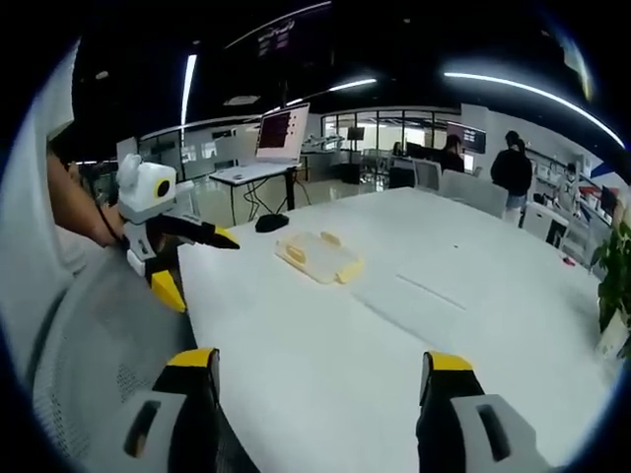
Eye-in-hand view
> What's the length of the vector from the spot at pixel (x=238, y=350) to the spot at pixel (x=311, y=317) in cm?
Around 11.3 centimetres.
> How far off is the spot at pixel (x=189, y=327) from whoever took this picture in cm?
The camera is 26.0 centimetres from the spot at pixel (x=189, y=327).
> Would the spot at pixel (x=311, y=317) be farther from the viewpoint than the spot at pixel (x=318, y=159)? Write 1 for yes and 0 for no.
0
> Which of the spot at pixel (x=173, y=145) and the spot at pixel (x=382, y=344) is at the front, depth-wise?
the spot at pixel (x=382, y=344)
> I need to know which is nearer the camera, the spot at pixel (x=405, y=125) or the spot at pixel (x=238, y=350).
The spot at pixel (x=238, y=350), I think.
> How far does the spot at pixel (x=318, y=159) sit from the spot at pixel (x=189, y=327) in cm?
About 494.3 centimetres.
